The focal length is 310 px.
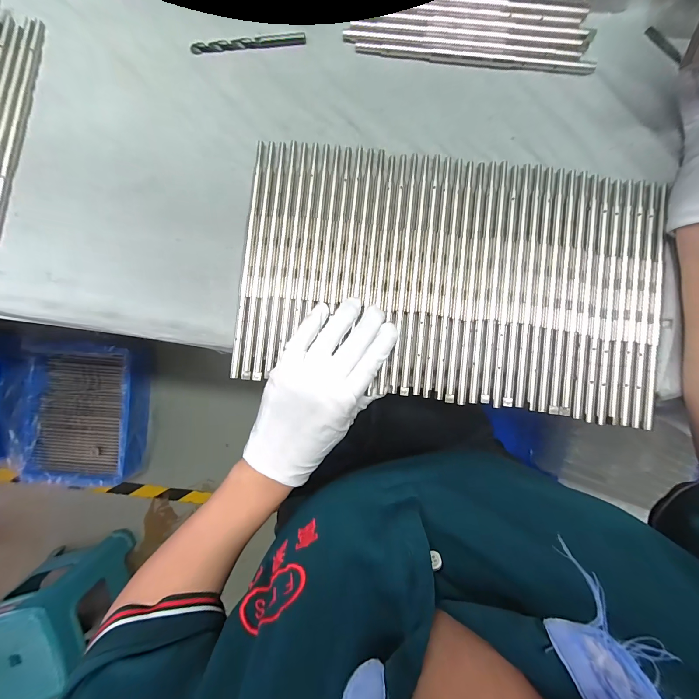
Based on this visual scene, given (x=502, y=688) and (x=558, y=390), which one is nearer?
(x=502, y=688)

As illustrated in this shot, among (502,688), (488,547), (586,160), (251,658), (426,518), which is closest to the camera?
(502,688)

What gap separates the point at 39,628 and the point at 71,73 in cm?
122.2

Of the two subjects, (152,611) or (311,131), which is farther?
(311,131)

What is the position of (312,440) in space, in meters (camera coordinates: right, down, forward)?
(-0.029, 0.072, 0.245)

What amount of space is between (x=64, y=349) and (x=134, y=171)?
0.87 meters

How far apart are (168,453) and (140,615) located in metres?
0.94

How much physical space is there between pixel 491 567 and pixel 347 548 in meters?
0.09

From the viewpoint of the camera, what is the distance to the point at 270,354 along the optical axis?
0.901 ft

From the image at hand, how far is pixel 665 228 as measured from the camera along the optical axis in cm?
26.3

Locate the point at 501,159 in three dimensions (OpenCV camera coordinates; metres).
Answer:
(0.136, -0.170, 0.278)

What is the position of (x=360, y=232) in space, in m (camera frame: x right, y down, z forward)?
(0.010, -0.104, 0.276)

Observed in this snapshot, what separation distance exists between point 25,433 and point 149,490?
37.9 centimetres

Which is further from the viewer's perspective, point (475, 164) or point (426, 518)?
point (475, 164)

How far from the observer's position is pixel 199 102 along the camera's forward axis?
0.942 feet

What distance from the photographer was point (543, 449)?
576 millimetres

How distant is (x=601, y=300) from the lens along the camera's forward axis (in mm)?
267

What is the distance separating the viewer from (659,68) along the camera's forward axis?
0.27 meters

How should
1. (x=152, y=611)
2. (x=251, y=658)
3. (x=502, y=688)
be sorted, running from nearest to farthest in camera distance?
1. (x=502, y=688)
2. (x=251, y=658)
3. (x=152, y=611)

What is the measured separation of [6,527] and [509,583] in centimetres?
178.6

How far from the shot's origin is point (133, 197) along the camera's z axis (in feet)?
0.93

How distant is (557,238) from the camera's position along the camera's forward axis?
27.2cm

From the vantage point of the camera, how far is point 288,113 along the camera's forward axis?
283mm
